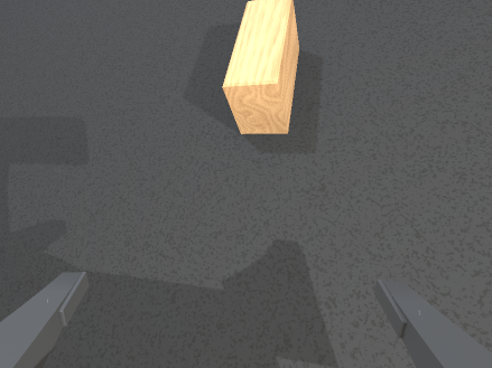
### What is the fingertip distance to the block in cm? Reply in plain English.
Approximately 12.0cm.

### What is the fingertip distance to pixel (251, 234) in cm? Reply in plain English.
Approximately 6.6cm.

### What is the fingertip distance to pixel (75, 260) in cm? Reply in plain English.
Approximately 13.1cm.

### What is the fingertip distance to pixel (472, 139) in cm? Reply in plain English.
Approximately 15.2cm.

